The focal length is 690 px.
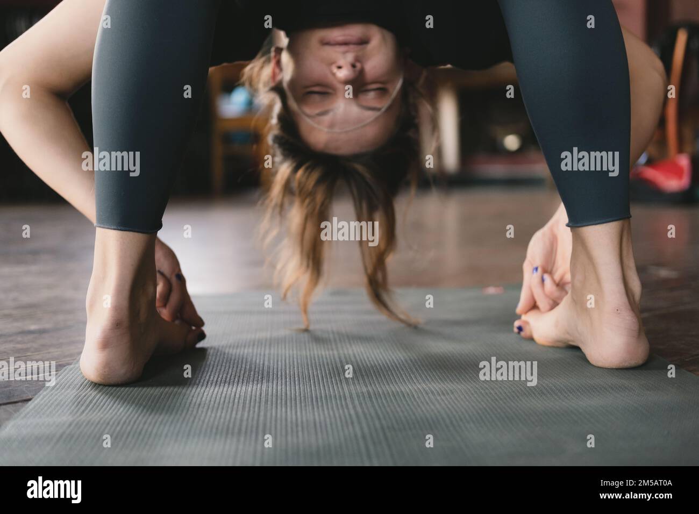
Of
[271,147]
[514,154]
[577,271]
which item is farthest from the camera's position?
[514,154]

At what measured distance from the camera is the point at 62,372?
2.56 ft

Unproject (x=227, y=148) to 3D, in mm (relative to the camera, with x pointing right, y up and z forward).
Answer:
(-1096, 975, 6223)

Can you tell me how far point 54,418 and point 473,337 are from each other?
1.81 ft

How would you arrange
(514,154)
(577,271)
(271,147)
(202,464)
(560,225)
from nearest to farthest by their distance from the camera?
1. (202,464)
2. (577,271)
3. (560,225)
4. (271,147)
5. (514,154)

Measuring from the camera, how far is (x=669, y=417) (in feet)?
1.97

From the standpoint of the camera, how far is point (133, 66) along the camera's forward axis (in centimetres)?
69

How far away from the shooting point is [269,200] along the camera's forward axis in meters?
1.16

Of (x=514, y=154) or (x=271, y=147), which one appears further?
(x=514, y=154)

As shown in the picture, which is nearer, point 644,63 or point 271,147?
point 644,63

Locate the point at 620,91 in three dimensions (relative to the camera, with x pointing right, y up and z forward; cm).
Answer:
(29, 18, 75)

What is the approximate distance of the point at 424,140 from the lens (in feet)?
21.0

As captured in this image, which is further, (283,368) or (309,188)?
(309,188)

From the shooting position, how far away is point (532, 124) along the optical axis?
0.76m

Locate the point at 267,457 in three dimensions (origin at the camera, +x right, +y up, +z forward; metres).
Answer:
(-0.06, -0.15, 0.52)

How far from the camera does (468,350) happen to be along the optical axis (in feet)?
2.89

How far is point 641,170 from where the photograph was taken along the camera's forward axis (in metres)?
3.72

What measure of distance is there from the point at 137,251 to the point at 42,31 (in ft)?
1.12

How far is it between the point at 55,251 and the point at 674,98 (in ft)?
11.1

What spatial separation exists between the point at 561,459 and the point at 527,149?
7.44 m

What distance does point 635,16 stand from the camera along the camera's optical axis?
6043 mm

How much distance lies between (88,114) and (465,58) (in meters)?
4.16

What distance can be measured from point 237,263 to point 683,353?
126 centimetres
